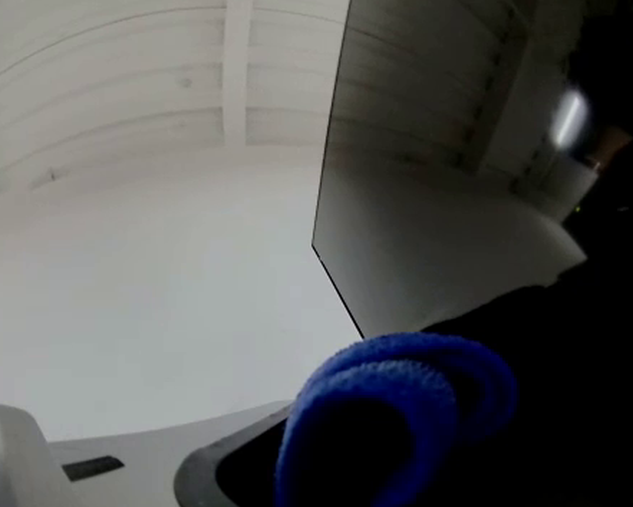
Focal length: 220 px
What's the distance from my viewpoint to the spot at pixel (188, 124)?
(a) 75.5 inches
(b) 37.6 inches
b
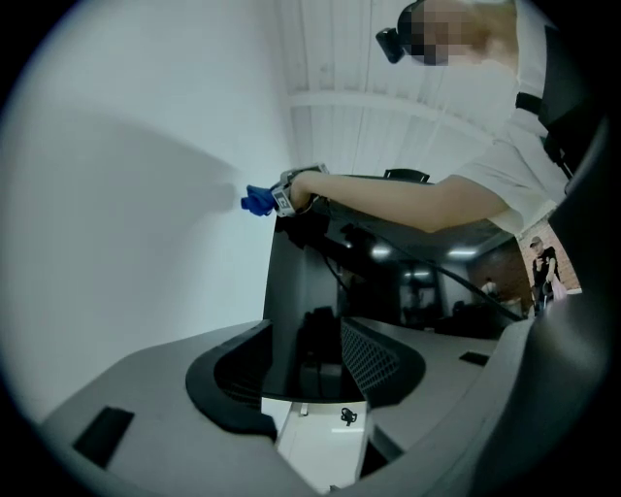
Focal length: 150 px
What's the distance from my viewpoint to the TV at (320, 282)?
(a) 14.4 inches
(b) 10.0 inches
a
